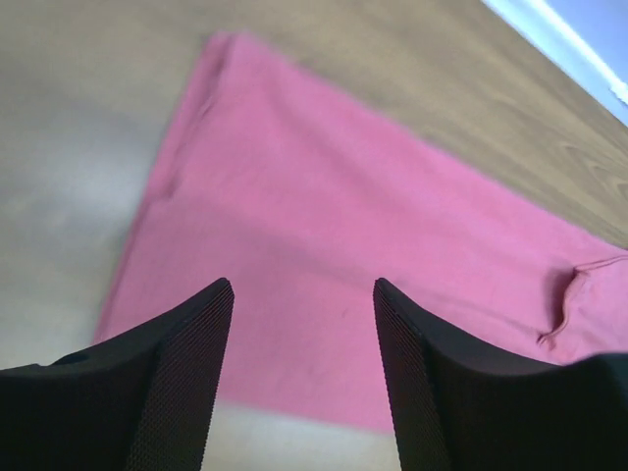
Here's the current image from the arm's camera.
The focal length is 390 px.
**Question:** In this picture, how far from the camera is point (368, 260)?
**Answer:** 31.2 cm

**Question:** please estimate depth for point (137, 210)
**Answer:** 24.8 cm

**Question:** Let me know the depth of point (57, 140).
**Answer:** 23.0 cm

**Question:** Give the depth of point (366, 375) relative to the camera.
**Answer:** 31.4 cm

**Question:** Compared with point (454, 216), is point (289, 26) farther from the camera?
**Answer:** no

